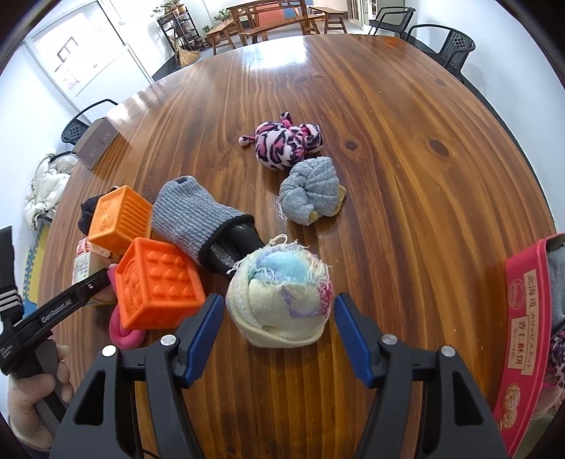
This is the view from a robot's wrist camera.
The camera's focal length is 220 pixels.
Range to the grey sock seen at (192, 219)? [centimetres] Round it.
Roughly 14 cm
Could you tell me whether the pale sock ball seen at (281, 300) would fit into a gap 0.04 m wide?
No
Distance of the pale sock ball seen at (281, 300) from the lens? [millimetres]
Roughly 106 mm
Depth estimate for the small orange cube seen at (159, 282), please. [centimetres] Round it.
Roughly 13 cm
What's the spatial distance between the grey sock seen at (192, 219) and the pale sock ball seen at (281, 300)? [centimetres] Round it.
Roughly 8 cm
